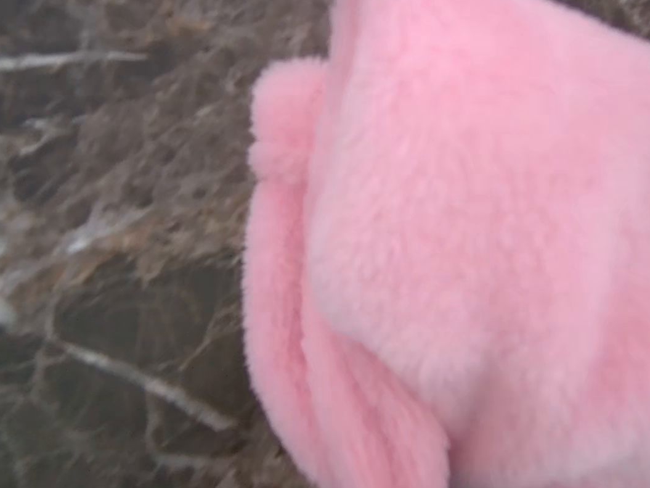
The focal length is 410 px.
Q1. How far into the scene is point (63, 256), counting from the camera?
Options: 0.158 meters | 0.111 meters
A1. 0.111 meters

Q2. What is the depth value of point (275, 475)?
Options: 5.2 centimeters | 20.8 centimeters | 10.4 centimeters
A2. 10.4 centimeters

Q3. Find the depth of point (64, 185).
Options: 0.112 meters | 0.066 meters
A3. 0.112 meters

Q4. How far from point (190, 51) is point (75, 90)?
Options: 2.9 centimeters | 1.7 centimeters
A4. 2.9 centimeters

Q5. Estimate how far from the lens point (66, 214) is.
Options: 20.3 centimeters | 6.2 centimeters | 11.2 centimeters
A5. 11.2 centimeters

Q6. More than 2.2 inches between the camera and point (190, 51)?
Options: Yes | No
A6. Yes

